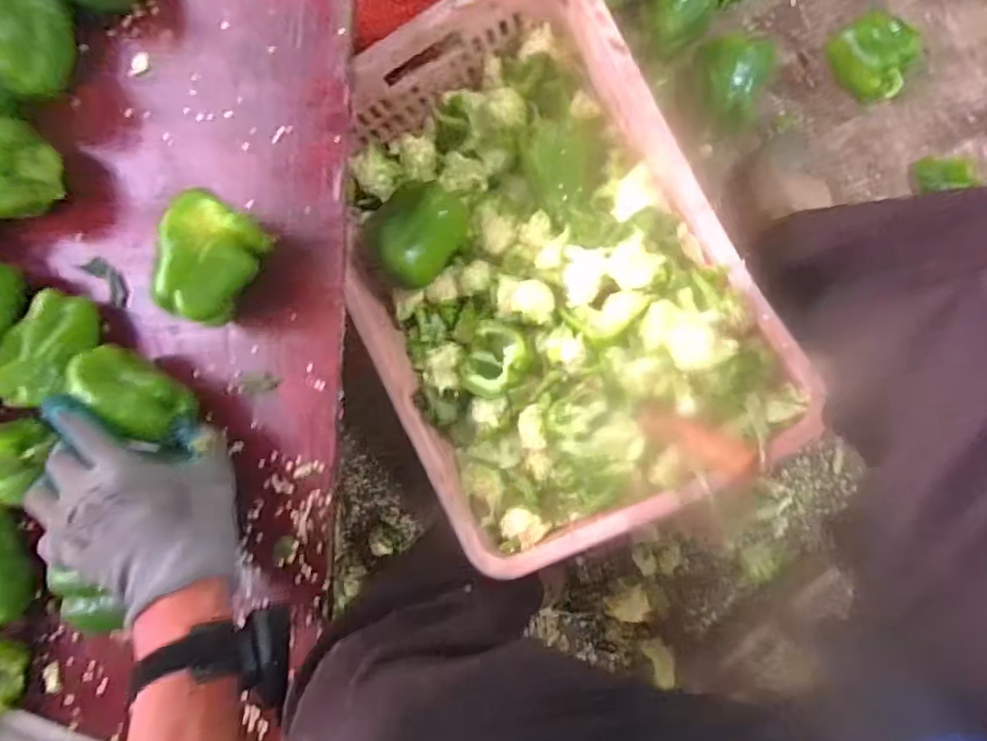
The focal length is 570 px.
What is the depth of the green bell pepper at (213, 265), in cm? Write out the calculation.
Edge pixels: (231, 204), (168, 313)
True size: about 10.1 cm
Apparent size = sqrt((231 - 168)^2 + (313 - 204)^2) = 126 px
Distance from the camera = focal length * true size / apparent size = 570 * 10.1 / 126 = 45.7 cm
